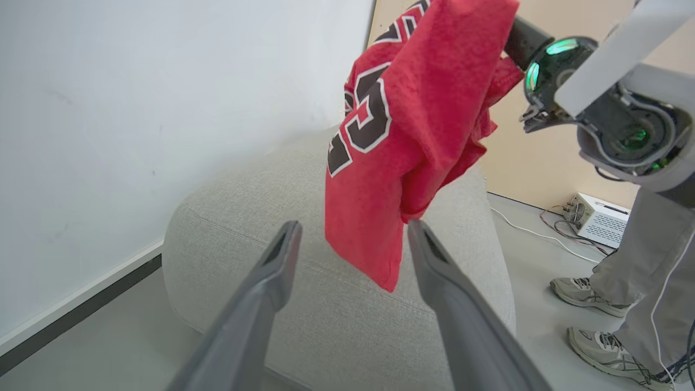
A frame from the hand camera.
[request] Which one is more distant from the lens: the point at (262, 196) or the white box located at (597, 217)?
[reply] the white box located at (597, 217)
[request] Along the optical axis, what's the offset from the point at (80, 89) to the point at (237, 150)?
[reply] 40.5 centimeters
[request] i need the depth for the point at (522, 302)
[reply] 84.7 centimeters
[request] The point at (122, 376) closer than the point at (624, 371)?
[reply] yes
[request] The point at (221, 114) is how far from the camera?
[reply] 69.2 centimeters
[request] Measure the point at (262, 196) to the white box located at (597, 217), straight line.
[reply] 157.4 centimeters
